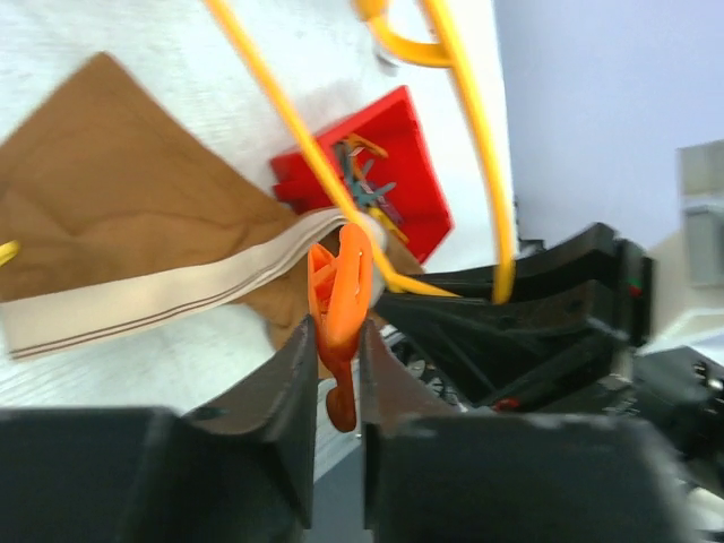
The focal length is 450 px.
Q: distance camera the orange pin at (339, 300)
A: I'd estimate 0.138m.
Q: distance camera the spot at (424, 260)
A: I'd estimate 0.457m.
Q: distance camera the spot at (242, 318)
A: I'd estimate 0.358m.
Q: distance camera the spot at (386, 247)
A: I'd estimate 0.331m.
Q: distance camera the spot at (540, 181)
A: I'd estimate 0.736m.
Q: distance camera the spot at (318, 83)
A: I'd estimate 0.404m.
